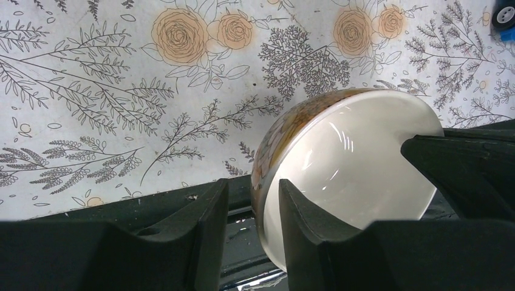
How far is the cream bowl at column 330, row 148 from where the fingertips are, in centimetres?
About 7.0cm.

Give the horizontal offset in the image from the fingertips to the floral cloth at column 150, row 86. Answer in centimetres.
Left: 7.7cm.

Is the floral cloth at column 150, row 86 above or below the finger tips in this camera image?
Above.

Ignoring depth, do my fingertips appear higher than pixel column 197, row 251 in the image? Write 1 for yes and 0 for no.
1.

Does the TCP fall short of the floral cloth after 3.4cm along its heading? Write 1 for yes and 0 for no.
1

